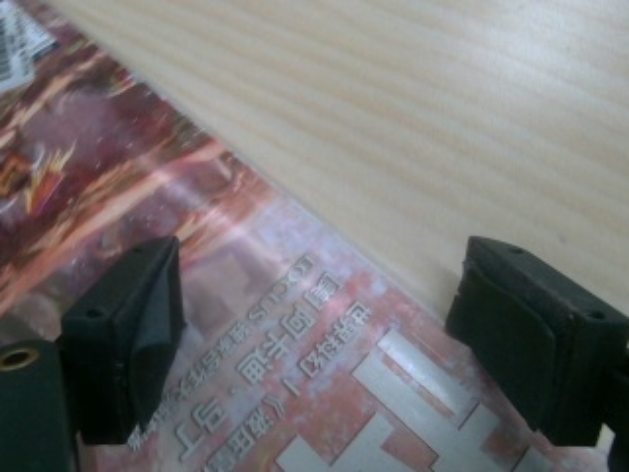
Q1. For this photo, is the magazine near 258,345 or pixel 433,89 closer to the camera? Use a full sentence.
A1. Between pixel 433,89 and the magazine near 258,345, the nearer to the camera turns out to be the magazine near 258,345.

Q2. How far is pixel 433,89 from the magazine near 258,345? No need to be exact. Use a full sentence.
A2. Measured point to point, pixel 433,89 and the magazine near 258,345 are 9 centimeters apart.

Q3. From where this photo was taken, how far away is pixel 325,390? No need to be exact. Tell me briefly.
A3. The distance between the lens and pixel 325,390 is 10 centimeters.

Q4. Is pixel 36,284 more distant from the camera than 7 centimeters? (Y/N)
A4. Y.

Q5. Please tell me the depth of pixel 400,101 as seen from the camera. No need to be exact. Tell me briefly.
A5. Looking through the camera, pixel 400,101 is about 14 centimeters away.

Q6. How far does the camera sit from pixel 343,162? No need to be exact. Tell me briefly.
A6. Pixel 343,162 is at a depth of 13 centimeters.

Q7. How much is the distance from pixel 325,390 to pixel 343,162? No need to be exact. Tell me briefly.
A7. Pixel 325,390 and pixel 343,162 are 6 centimeters apart.

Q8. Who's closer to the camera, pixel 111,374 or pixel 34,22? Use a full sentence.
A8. Of pixel 111,374 and pixel 34,22, the one in front from the camera's view is pixel 111,374.

